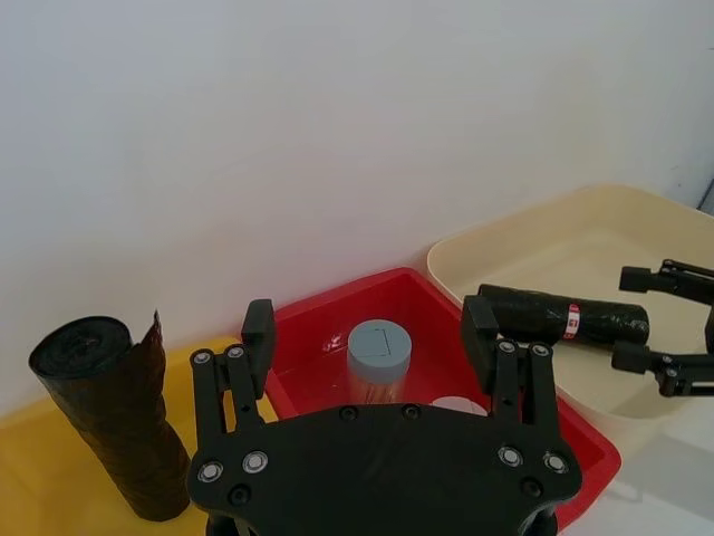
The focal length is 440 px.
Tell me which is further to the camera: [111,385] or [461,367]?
[461,367]

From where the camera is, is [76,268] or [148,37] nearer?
[148,37]

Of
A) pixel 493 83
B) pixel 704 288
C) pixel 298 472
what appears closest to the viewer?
pixel 298 472

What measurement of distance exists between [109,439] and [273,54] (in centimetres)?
25.7

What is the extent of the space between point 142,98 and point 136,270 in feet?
0.398

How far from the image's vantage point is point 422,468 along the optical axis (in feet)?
0.322

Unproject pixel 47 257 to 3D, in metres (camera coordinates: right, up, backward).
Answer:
(-0.198, 0.008, -0.280)

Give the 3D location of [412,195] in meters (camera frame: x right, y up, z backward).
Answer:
(0.055, 0.072, -0.427)

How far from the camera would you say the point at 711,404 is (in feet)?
1.390

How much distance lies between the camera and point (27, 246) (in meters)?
0.270

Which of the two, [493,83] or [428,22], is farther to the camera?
[493,83]

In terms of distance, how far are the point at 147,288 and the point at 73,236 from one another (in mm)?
65

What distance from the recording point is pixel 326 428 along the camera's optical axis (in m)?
0.109

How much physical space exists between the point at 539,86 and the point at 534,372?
391 millimetres

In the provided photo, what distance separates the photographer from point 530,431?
0.107 metres

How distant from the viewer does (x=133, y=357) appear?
0.228m

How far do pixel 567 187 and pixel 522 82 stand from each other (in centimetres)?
19.5

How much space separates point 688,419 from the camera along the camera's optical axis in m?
0.409

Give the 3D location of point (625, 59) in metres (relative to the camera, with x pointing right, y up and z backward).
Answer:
(0.302, 0.236, -0.487)

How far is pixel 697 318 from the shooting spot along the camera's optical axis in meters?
0.504

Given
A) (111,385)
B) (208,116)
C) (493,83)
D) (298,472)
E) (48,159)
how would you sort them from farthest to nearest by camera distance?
(493,83), (208,116), (48,159), (111,385), (298,472)

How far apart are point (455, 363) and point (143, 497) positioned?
0.274m

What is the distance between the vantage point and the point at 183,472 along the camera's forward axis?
1.016 feet
